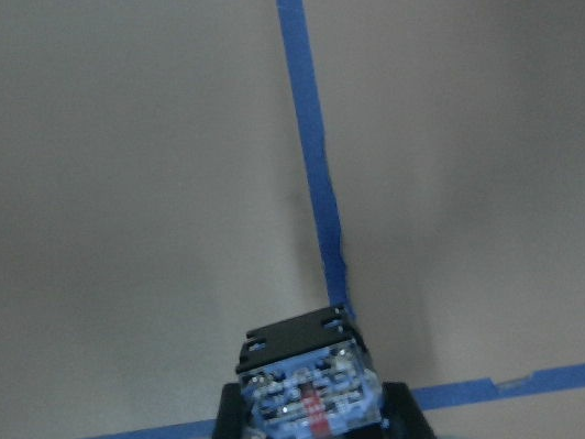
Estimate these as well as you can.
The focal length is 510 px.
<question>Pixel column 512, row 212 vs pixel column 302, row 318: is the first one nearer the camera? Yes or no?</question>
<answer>no</answer>
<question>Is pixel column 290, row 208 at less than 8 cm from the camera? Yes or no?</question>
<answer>no</answer>
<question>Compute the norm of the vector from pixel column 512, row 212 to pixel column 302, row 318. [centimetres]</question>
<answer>Approximately 10.0 cm.</answer>
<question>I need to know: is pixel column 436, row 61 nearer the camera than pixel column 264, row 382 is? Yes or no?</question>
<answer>no</answer>
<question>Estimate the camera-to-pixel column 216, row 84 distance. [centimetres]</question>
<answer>The camera is 20.1 cm from pixel column 216, row 84.</answer>
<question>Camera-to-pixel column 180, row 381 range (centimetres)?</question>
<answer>The depth is 21.3 cm.</answer>
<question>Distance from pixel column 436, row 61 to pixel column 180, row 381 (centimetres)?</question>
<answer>Roughly 16.5 cm in a straight line.</answer>
